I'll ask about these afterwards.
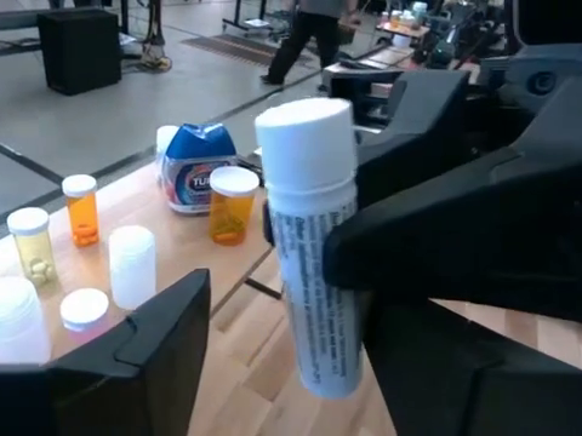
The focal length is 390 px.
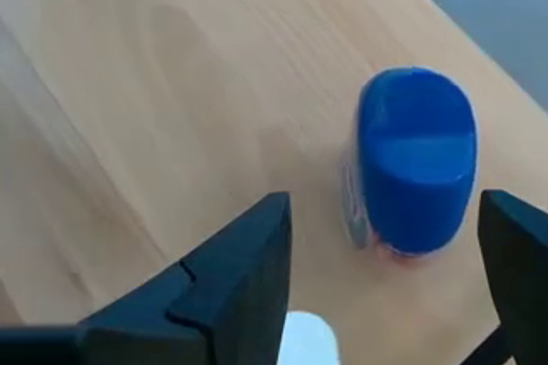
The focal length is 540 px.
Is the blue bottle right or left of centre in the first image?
Left.
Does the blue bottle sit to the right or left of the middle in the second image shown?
Right.
